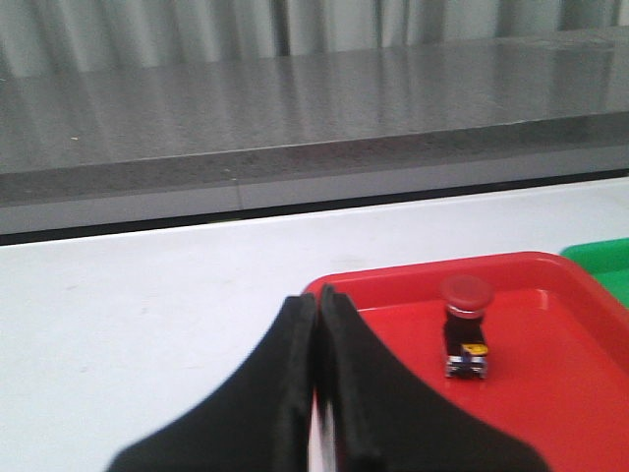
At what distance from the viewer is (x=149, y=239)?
2.009 ft

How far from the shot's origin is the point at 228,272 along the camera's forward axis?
1.761ft

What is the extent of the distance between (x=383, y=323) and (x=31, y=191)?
456 millimetres

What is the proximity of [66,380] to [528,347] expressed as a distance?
0.388m

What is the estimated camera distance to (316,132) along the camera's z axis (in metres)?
0.639

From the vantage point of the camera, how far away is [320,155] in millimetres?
611

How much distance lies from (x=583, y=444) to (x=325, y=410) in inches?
12.10

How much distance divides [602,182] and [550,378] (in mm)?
403

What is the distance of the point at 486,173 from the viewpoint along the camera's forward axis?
66.1 cm

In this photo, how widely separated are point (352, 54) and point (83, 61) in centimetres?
60.7

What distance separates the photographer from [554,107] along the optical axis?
65.7 centimetres

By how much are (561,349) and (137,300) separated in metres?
0.401

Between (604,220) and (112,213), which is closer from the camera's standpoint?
(604,220)

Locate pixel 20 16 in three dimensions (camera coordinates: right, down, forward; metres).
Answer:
(-0.625, -0.419, 1.027)

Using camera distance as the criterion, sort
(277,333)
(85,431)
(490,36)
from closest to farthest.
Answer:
(277,333) < (85,431) < (490,36)

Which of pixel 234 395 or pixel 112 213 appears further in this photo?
pixel 112 213

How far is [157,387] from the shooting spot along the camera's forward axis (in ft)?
1.302

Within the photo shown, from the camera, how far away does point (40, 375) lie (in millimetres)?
417

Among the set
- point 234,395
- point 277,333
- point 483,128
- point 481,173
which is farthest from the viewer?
point 481,173

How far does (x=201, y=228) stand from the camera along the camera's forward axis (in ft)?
2.068

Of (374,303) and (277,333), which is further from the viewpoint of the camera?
(374,303)

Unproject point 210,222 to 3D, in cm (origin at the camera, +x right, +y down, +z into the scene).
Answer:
(-14.0, 1.1, 64.6)

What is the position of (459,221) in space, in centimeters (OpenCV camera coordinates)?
(18.0, 0.9, 60.1)
